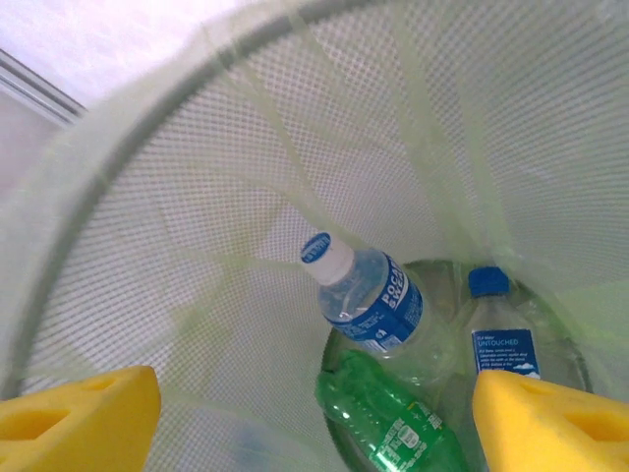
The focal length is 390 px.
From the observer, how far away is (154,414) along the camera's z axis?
0.09 metres

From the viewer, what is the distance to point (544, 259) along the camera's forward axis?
243mm

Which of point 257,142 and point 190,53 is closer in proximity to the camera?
point 190,53

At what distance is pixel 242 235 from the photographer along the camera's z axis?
0.22 meters

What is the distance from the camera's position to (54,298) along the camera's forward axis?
0.502 ft

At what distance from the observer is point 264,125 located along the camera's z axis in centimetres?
17.4

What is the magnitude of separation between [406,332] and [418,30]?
195mm

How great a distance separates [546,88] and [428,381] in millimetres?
248

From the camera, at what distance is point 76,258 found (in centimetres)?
15.7

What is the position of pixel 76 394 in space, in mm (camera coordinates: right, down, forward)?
(-46, 30, 75)

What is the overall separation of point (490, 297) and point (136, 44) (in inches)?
19.43

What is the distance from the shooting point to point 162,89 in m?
0.15

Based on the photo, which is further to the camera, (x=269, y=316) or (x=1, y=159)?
(x=1, y=159)

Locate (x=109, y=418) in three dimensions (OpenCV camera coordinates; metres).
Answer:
(-0.039, 0.034, 0.073)

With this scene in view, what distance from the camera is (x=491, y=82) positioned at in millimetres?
145

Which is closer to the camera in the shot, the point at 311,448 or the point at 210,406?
the point at 210,406

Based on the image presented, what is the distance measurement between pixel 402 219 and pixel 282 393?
0.15m
